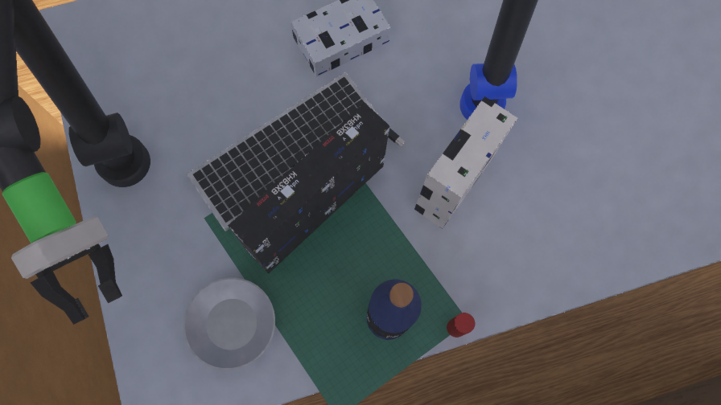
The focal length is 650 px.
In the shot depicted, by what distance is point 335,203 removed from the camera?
113.8 centimetres

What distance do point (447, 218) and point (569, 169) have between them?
0.911 ft

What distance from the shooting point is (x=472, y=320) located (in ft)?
3.433

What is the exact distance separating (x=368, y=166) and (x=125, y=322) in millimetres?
499

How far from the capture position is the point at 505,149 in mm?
1223

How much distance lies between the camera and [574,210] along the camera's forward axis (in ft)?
3.911

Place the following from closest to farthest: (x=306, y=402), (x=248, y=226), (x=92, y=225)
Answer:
1. (x=92, y=225)
2. (x=248, y=226)
3. (x=306, y=402)

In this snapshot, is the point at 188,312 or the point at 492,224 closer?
the point at 188,312

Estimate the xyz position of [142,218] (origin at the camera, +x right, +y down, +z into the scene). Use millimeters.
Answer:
(-394, 30, 1173)

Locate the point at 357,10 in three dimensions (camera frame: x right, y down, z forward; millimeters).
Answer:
(-5, -366, 1235)

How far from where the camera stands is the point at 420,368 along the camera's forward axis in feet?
5.751

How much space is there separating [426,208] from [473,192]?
11.5cm

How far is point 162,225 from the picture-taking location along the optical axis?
3.840ft

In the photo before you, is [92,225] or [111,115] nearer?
[92,225]

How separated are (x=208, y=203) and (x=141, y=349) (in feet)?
0.907

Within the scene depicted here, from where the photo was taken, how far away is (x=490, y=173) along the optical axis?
1.209 m

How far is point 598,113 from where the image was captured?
1.246 metres
